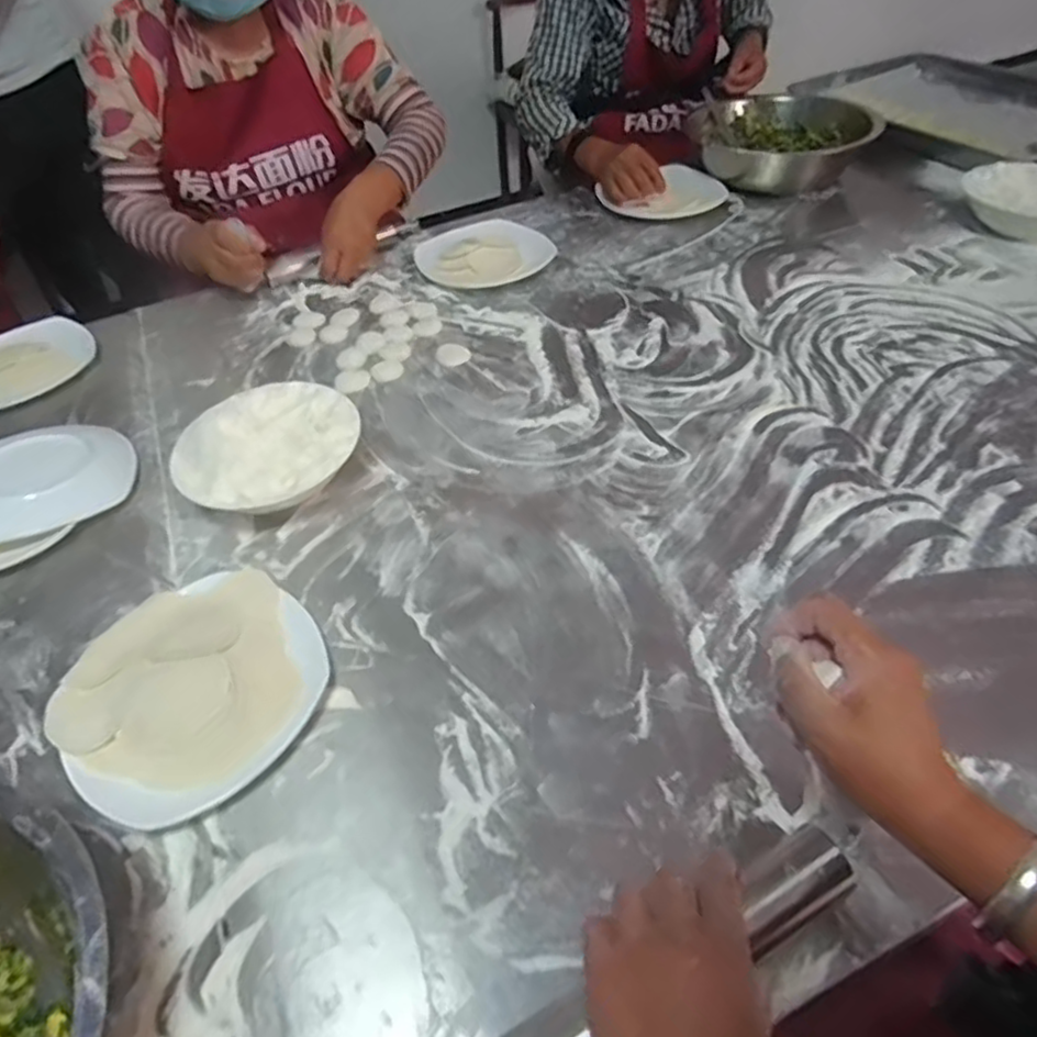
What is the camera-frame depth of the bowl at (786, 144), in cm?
122.3
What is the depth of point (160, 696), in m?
0.53
